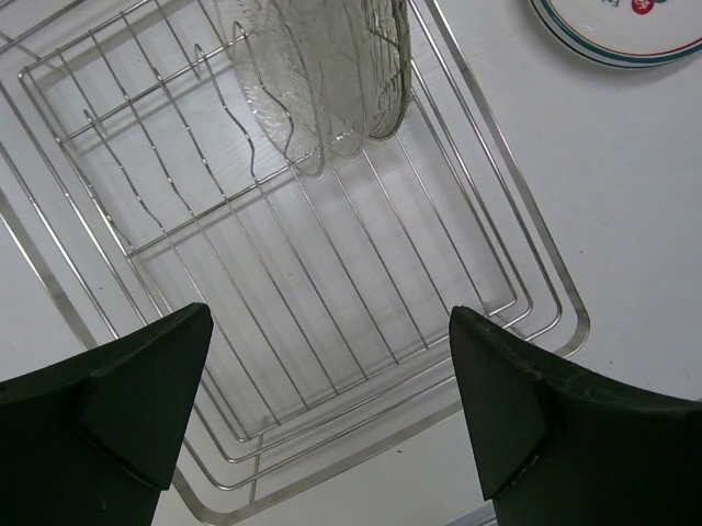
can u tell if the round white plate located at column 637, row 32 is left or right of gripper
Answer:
My answer: right.
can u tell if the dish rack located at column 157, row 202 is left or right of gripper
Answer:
My answer: left.
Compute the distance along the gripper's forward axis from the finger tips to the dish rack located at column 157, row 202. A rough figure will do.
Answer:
It's 20 centimetres.
